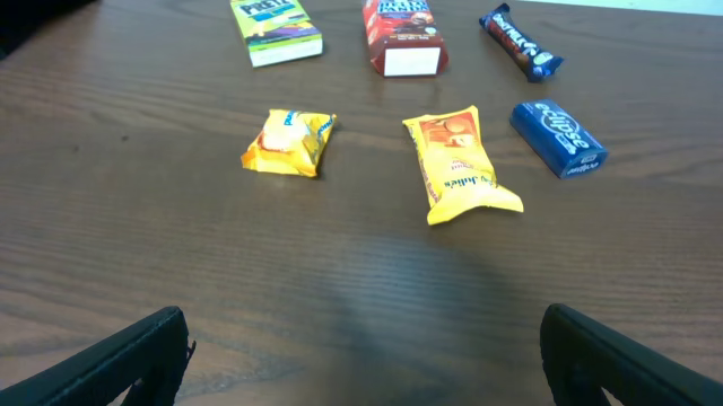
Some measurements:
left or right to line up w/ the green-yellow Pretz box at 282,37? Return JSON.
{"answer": "left"}

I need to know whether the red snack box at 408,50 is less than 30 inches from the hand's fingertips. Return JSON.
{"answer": true}

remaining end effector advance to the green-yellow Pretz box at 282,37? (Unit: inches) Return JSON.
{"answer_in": 13.5}

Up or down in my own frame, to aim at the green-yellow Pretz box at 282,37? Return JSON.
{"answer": "up"}

